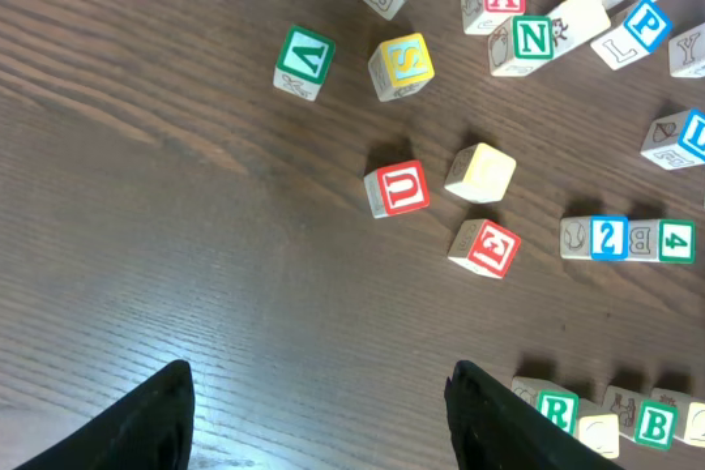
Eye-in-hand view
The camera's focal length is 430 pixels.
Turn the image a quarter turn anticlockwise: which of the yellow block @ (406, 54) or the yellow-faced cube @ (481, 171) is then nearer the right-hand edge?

The yellow-faced cube

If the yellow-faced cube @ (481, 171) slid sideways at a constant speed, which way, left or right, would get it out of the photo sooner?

Right

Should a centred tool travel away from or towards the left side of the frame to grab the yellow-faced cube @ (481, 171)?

Away from

